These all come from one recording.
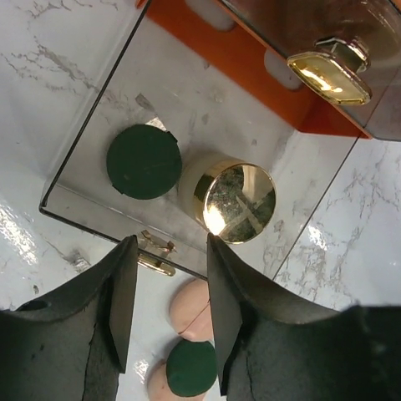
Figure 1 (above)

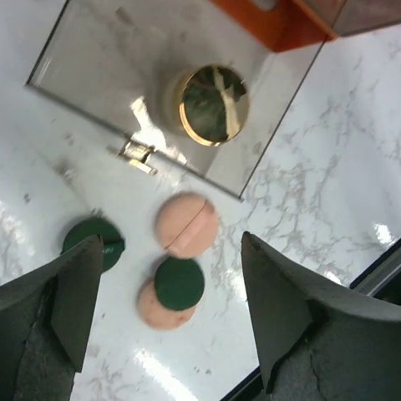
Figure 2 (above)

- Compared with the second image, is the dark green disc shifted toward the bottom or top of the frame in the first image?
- Top
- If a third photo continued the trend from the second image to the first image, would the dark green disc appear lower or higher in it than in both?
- Higher
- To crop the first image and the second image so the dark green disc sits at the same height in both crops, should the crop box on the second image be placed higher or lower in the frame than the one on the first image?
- Lower
